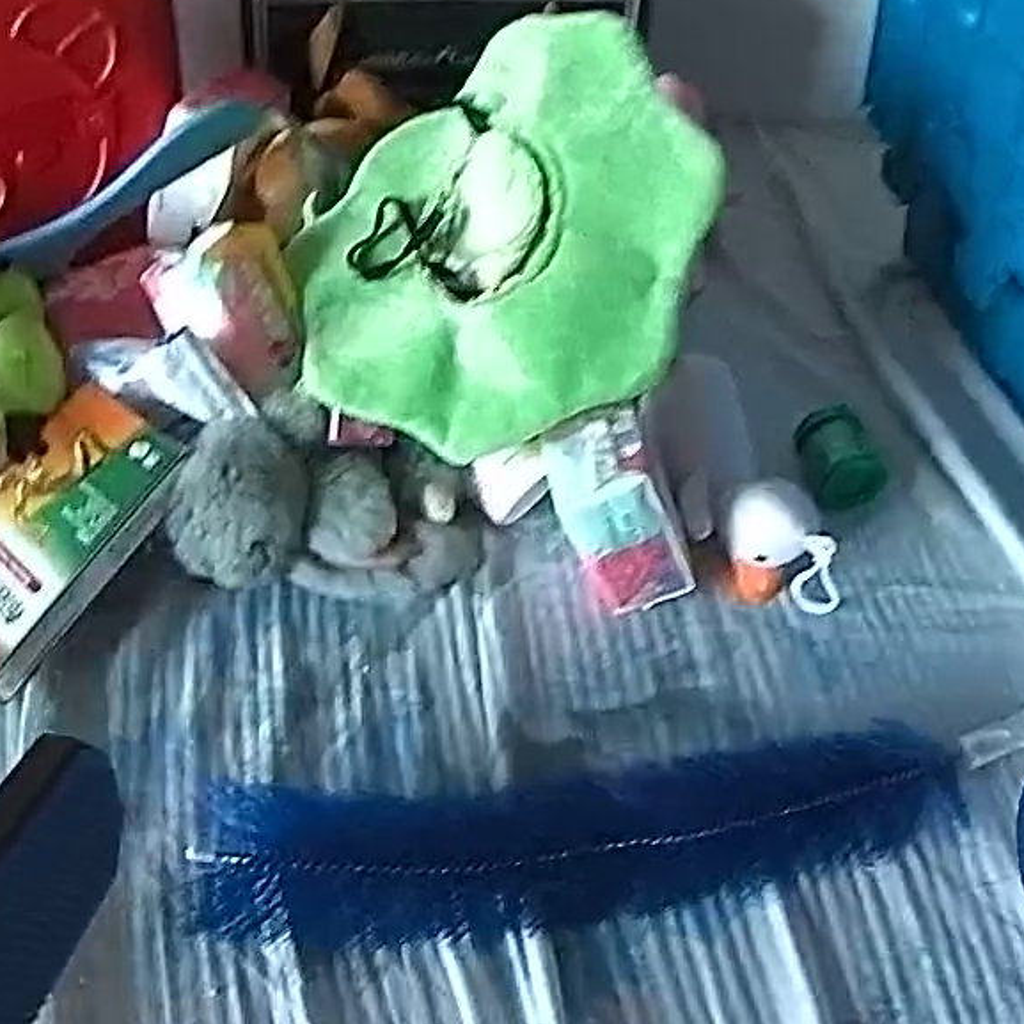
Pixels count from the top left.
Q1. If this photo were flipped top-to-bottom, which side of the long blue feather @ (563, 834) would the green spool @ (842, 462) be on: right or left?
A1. right

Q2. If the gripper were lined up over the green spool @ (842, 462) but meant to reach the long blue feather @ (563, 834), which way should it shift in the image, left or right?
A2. left

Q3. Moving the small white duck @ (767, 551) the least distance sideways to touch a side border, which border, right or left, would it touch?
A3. right

